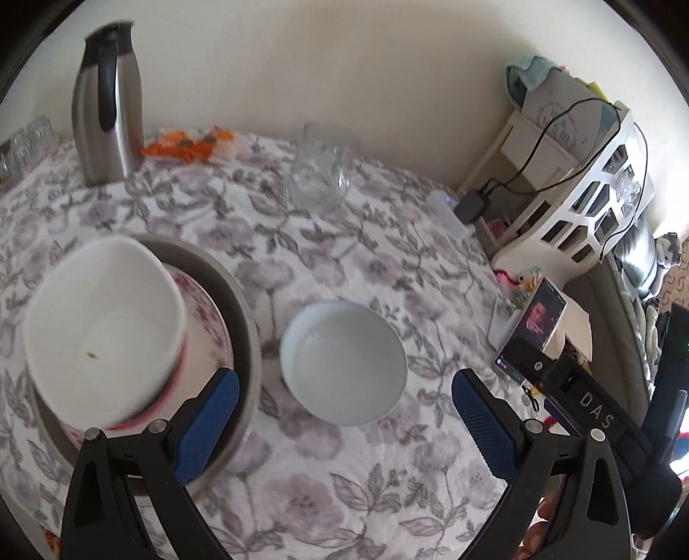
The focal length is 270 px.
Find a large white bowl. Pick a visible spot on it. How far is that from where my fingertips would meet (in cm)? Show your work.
Where the fingertips would meet: at (342, 365), depth ~ 13.1 cm
Large white bowl: at (343, 360), depth ~ 24.7 cm
Ahead = object depth - fingertip depth = 24.7 - 13.1 = 11.6 cm
Right of the fingertips ~ 0.0 cm
Down from the fingertips ~ 2.6 cm
Straight-line distance = sqrt(ahead**2 + right**2 + down**2) = sqrt(11.6**2 + 0.0**2 + 2.6**2) = 11.9 cm
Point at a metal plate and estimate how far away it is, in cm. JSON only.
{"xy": [178, 253], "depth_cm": 20.6}
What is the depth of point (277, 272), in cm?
29.7
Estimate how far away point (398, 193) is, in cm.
47.8
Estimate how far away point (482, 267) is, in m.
0.45
